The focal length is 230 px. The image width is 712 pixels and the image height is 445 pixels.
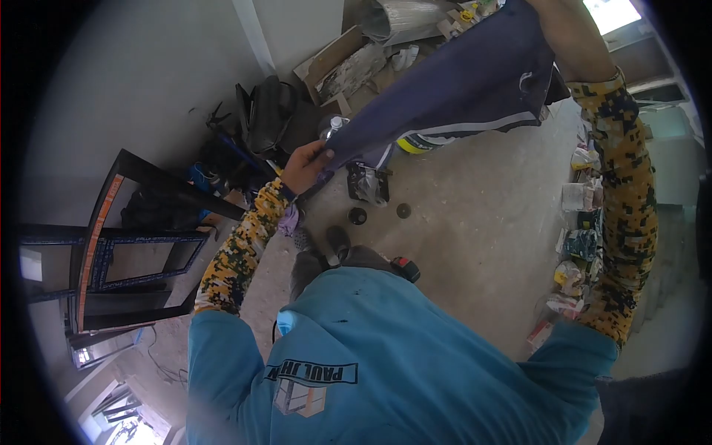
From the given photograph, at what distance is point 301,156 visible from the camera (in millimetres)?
366

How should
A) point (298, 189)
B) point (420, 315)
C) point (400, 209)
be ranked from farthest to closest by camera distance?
1. point (400, 209)
2. point (298, 189)
3. point (420, 315)

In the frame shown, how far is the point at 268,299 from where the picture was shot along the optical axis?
1.362 meters

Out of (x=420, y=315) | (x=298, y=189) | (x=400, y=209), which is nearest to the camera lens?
(x=420, y=315)

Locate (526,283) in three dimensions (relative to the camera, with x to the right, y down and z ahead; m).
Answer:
(1.474, 0.516, 1.689)

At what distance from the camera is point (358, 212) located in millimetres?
1168

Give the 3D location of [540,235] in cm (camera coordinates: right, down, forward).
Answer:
(161.4, 7.4, 167.2)

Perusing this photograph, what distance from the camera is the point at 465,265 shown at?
5.038 feet

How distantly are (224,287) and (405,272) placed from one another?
46.3 centimetres

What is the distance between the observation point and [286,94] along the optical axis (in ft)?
2.708

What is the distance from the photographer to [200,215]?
1036 millimetres

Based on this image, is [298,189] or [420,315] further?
[298,189]

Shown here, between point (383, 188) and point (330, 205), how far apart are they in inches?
13.18

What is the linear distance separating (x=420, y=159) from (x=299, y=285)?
112.1cm

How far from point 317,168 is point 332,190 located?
1.008 metres

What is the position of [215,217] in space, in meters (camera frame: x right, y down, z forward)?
(-0.928, -0.061, 1.157)

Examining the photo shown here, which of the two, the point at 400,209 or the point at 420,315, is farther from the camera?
the point at 400,209

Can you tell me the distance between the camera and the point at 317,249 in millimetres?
1308

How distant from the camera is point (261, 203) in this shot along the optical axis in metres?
0.347

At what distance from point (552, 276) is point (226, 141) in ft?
9.579

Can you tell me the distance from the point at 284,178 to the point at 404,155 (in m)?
1.127

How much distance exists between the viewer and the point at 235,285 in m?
0.298
